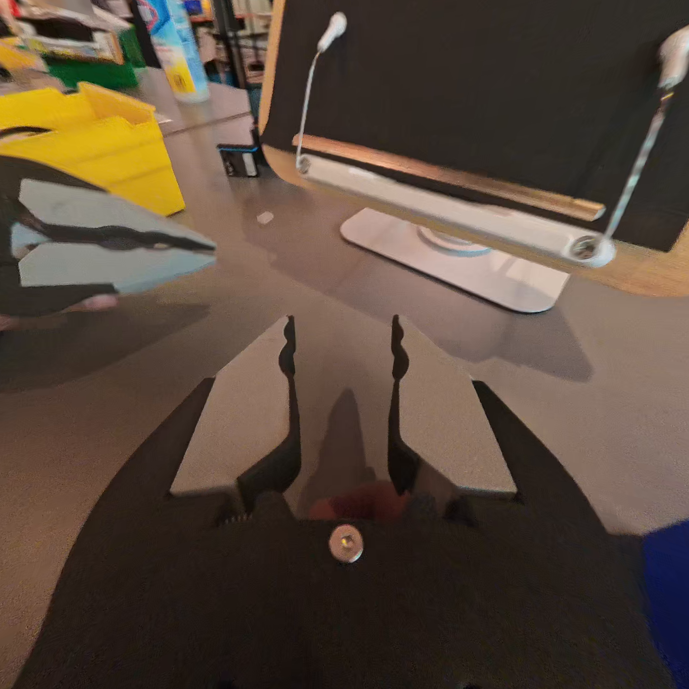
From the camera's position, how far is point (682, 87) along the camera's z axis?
0.13m

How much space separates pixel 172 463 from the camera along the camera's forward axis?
0.219 feet

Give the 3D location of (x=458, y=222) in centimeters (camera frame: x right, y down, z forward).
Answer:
(6.9, -7.4, 17.5)

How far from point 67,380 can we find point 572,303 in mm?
408

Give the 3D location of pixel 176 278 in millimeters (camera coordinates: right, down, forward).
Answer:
(-166, -65, 285)

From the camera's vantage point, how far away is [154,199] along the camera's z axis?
336 millimetres

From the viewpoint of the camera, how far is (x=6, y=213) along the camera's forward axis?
16.2 centimetres

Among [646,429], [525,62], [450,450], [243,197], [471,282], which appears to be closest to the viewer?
[450,450]

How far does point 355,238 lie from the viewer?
1.037 feet

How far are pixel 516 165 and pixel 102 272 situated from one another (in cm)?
25.2

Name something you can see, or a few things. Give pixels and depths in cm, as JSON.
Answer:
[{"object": "tabletop", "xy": [559, 410], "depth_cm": 19.0}]

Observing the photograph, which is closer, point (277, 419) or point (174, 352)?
point (277, 419)

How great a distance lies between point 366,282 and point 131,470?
0.780 feet

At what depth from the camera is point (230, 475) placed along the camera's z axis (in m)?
0.06

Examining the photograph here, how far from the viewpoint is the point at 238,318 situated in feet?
0.82

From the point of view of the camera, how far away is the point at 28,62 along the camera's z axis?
3.369ft

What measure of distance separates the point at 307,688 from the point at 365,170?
242 millimetres

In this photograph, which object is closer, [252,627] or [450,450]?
[252,627]
